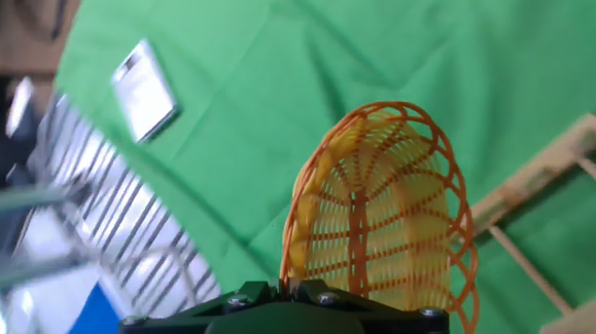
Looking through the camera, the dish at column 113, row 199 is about 98.3 centimetres away.
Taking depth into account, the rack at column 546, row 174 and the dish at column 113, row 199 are 84.0 centimetres apart.
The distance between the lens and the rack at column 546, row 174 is 39.6 centimetres.
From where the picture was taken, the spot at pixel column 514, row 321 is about 43.7 centimetres away.
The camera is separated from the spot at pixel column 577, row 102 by 37.5 centimetres.
